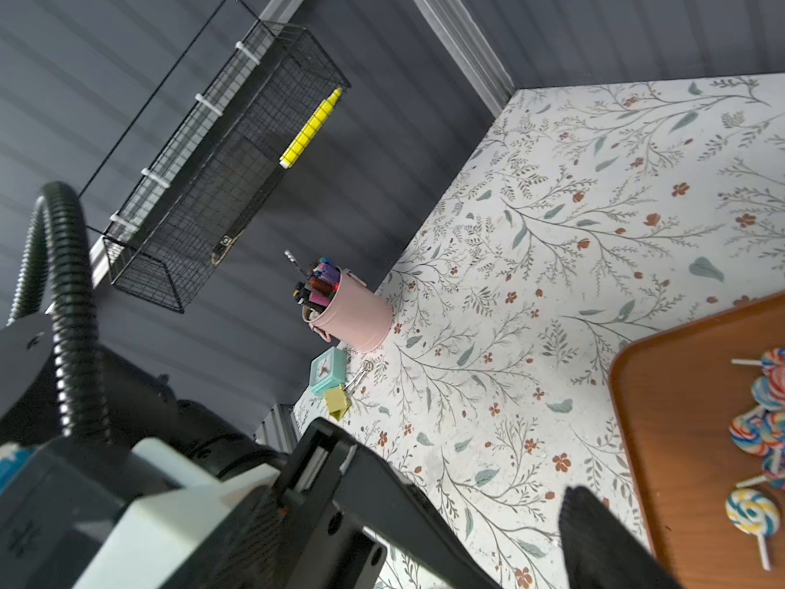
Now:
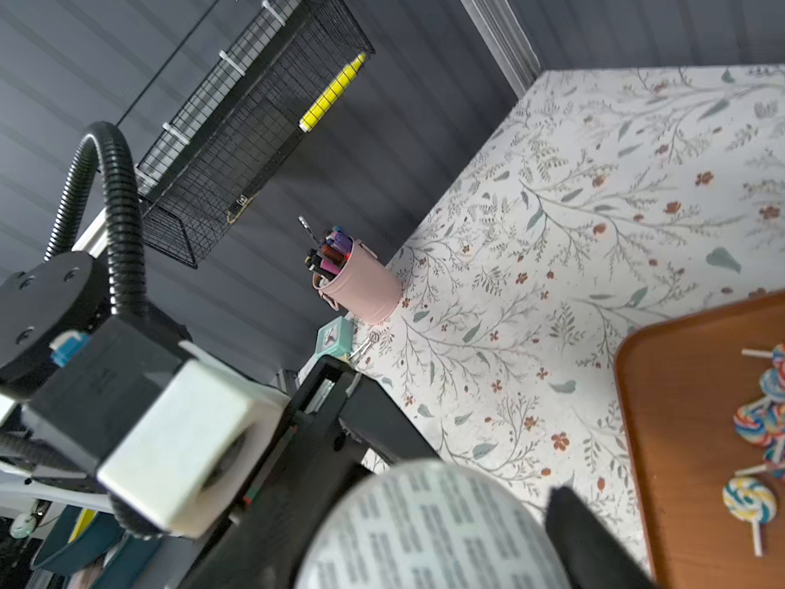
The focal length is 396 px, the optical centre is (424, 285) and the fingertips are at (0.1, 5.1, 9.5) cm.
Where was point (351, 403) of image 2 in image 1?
[346, 482]
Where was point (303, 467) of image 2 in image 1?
[293, 560]
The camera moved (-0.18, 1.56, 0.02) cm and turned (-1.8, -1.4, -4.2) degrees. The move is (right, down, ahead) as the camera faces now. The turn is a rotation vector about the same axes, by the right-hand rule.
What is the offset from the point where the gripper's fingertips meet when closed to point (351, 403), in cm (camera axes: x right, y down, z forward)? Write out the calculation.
In image 1: (346, 482)
Lens distortion: small, but non-square pixels can throw off triangulation
Depth by eye ≈ 16.3 cm
Right of the camera ≈ -3.0 cm
Down from the camera ≈ 4.5 cm
Offset = (right, down, depth) - fingertips = (-3.0, 4.5, 16.3) - (0.1, 5.1, 9.5) = (-3.1, -0.6, 6.8) cm
Between the fingers? no
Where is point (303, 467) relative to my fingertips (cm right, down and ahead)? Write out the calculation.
In image 1: (293, 560)
Lens distortion: small, but non-square pixels can throw off triangulation
Depth by eye ≈ 15.2 cm
Right of the camera ≈ -4.6 cm
Down from the camera ≈ 6.5 cm
Offset = (right, down, depth) - fingertips = (-4.6, 6.5, 15.2) - (0.1, 5.1, 9.5) = (-4.7, 1.4, 5.7) cm
Between the fingers? no
